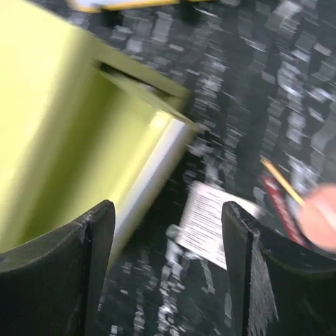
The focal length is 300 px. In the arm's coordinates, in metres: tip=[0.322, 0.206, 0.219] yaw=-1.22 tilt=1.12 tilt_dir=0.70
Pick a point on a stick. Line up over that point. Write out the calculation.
Stick: at (277, 203)
Where the gripper would land: (284, 209)
Gap right in the picture: about -0.007 m
Gap up in the picture: about 0.008 m
Picture right, in the arm's axes = (cos(yaw), sin(yaw)) = (cos(-1.22), sin(-1.22)) = (0.344, -0.939)
Picture up, in the arm's axes = (-sin(yaw), cos(yaw)) = (0.939, 0.344)
Move = gap right * picture right + gap up * picture up = -0.007 * (0.344, -0.939) + 0.008 * (0.939, 0.344) = (0.005, 0.009) m
Target = tip + move = (0.322, 0.206) + (0.005, 0.009) = (0.327, 0.215) m
Length of the move = sqrt(0.005^2 + 0.009^2) = 0.010 m
Lined up before the move (within 0.02 m)? 0.010 < 0.02, so yes
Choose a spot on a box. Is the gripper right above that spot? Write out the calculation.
Box: at (46, 140)
Where the gripper would land: (284, 209)
Gap right in the picture: about -0.172 m
Gap up in the picture: about 0.066 m
Picture right, in the arm's axes = (cos(yaw), sin(yaw)) = (cos(-1.22), sin(-1.22)) = (0.344, -0.939)
Picture up, in the arm's axes = (-sin(yaw), cos(yaw)) = (0.939, 0.344)
Move = gap right * picture right + gap up * picture up = -0.172 * (0.344, -0.939) + 0.066 * (0.939, 0.344) = (0.003, 0.184) m
Target = tip + move = (0.322, 0.206) + (0.003, 0.184) = (0.325, 0.390) m
Length of the move = sqrt(0.003^2 + 0.184^2) = 0.184 m
Lined up (within 0.02 m)? 0.184 >= 0.02, so no
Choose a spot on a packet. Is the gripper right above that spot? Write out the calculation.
Packet: at (208, 224)
Where the gripper would land: (284, 209)
Gap right in the picture: about -0.088 m
Gap up in the picture: about -0.016 m
Picture right, in the arm's axes = (cos(yaw), sin(yaw)) = (cos(-1.22), sin(-1.22)) = (0.344, -0.939)
Picture up, in the arm's axes = (-sin(yaw), cos(yaw)) = (0.939, 0.344)
Move = gap right * picture right + gap up * picture up = -0.088 * (0.344, -0.939) + (-0.016) * (0.939, 0.344) = (-0.045, 0.077) m
Target = tip + move = (0.322, 0.206) + (-0.045, 0.077) = (0.277, 0.283) m
Length of the move = sqrt((-0.045)^2 + 0.077^2) = 0.089 m
Lined up (within 0.02 m)? 0.089 >= 0.02, so no
